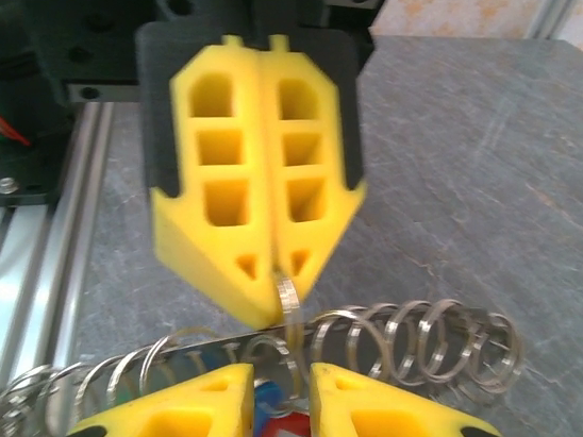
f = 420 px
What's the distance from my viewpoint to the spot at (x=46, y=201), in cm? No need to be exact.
I'd estimate 32 cm.

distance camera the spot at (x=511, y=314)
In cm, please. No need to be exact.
It's about 29 cm away.

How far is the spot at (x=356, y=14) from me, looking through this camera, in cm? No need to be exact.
Roughly 13 cm from the viewpoint.

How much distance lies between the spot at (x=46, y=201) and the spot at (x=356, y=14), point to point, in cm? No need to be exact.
Estimated: 28 cm.

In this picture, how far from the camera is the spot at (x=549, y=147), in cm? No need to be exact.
46 cm from the camera.

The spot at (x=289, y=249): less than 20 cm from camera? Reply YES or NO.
YES

